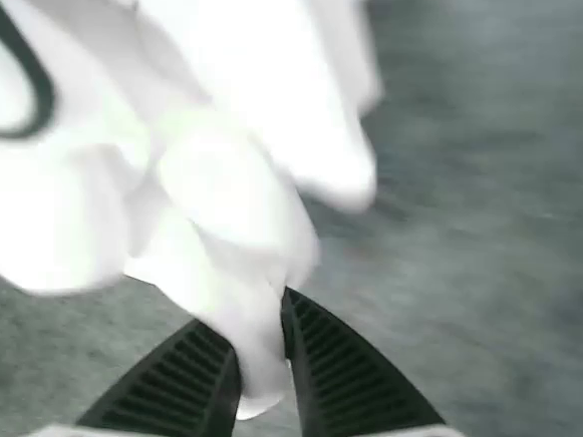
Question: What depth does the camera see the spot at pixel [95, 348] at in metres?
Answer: 0.203 m

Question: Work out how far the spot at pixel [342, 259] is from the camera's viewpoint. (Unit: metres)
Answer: 0.172 m

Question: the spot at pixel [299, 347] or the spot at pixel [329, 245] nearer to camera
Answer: The spot at pixel [299, 347]

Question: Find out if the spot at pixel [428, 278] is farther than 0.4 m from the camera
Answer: Nope

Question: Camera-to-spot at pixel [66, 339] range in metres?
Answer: 0.201 m

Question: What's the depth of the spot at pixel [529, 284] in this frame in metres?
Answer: 0.173 m

